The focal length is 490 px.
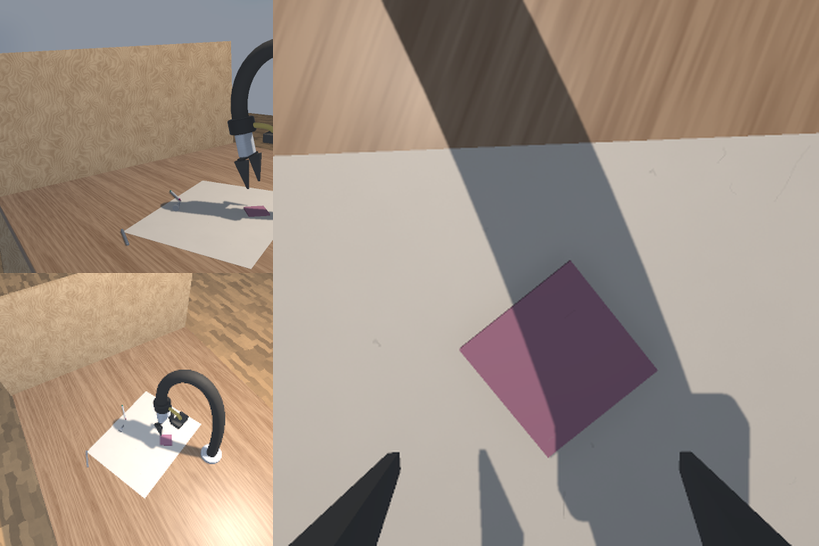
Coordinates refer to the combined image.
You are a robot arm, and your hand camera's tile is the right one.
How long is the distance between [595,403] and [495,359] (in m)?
0.043

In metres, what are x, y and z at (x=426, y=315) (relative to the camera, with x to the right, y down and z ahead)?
(-0.048, 0.017, 0.199)

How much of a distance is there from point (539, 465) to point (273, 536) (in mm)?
112

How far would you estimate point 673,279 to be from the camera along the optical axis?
200 mm

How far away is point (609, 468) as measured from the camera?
0.204 meters

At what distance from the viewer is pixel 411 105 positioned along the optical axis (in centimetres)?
19.4

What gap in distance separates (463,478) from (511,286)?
0.081 metres

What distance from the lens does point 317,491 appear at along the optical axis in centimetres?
20.1

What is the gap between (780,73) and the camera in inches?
7.76

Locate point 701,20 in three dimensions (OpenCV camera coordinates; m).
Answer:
(0.061, -0.100, 0.195)

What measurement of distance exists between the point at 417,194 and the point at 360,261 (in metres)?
0.035

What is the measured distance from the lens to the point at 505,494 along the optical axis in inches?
8.01

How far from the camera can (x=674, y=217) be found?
0.199 meters

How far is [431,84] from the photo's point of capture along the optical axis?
19.4cm
